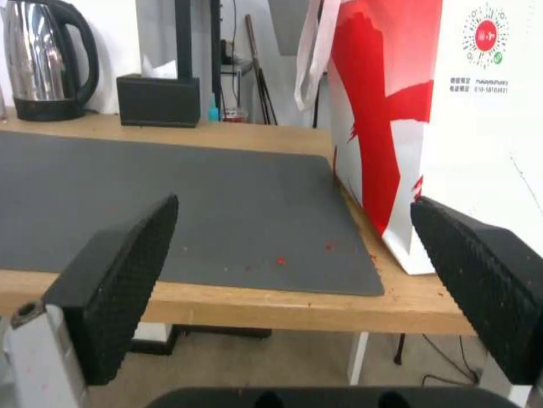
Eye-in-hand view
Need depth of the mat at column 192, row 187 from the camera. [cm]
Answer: Somewhere near 47.2 centimetres.
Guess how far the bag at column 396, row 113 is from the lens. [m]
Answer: The bag at column 396, row 113 sits about 0.299 metres away.
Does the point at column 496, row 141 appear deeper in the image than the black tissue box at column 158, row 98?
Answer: No.
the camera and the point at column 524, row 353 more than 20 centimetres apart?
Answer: No.
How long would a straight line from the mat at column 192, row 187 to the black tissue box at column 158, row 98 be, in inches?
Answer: About 15.4 inches apart.
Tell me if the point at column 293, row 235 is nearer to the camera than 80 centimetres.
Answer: Yes.
